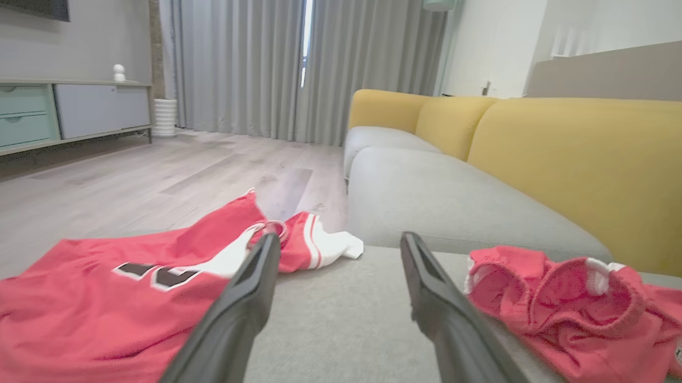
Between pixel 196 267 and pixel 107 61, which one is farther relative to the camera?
pixel 107 61

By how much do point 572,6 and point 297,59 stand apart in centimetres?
256.9

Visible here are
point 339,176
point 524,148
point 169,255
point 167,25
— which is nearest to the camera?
point 169,255

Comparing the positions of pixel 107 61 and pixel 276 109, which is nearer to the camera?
pixel 107 61

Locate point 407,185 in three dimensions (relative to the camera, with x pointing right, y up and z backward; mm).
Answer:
(186, 15, -861)

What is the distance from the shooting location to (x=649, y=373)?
202 millimetres

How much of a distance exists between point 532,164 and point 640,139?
15.26 inches

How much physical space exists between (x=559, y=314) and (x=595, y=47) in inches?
77.77

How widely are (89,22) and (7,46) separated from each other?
2.379ft

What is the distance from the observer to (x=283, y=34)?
3432 mm

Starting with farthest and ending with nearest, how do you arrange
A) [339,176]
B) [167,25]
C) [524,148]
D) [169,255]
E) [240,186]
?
[167,25], [339,176], [240,186], [524,148], [169,255]

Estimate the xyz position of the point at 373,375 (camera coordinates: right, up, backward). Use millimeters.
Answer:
(25, -140, -220)

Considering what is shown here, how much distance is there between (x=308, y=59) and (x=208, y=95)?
1.21 metres

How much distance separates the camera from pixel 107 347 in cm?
20.3

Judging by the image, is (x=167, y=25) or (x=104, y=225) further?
(x=167, y=25)

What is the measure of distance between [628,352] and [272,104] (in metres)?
3.73

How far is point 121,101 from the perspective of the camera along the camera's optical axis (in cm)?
224.5

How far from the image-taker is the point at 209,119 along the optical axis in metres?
3.64

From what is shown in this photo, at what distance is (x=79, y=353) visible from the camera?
0.657 ft

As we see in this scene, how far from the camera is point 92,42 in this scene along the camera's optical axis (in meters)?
2.36

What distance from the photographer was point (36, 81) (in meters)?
1.56

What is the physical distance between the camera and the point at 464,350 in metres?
0.06

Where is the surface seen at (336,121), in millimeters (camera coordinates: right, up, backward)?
(-47, 815, -3670)
